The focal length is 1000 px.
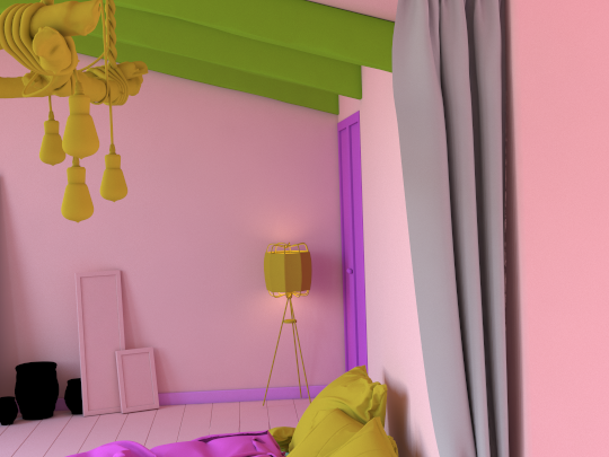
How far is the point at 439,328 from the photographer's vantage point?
354 centimetres

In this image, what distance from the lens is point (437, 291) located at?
353cm

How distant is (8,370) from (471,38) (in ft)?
22.8

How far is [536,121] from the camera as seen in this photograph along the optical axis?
3414mm

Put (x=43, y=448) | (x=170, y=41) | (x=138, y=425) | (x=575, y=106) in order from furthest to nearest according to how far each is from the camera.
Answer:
1. (x=138, y=425)
2. (x=43, y=448)
3. (x=170, y=41)
4. (x=575, y=106)

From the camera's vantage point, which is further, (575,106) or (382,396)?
(382,396)

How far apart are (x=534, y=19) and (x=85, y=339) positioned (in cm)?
658

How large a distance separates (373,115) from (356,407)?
2081 millimetres

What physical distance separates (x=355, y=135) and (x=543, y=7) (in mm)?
4793

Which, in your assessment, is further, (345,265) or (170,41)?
(345,265)

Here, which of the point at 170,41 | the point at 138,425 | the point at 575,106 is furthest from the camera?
the point at 138,425

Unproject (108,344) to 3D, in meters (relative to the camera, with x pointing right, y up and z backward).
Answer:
(-1.78, -1.06, -9.20)

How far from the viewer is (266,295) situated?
943 cm

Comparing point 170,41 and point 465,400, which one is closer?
point 465,400

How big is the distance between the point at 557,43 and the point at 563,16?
95 mm

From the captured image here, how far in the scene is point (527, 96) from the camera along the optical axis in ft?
11.2

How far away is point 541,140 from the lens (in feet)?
11.2

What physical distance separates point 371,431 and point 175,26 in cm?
349

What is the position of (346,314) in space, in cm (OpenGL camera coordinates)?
(40, -80, -941)

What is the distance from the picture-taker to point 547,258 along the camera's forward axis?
11.3 ft

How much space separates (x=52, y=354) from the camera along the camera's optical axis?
9324 mm

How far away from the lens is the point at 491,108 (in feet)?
11.3

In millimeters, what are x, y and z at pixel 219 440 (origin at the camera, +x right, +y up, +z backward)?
(-543, -1352, -6463)
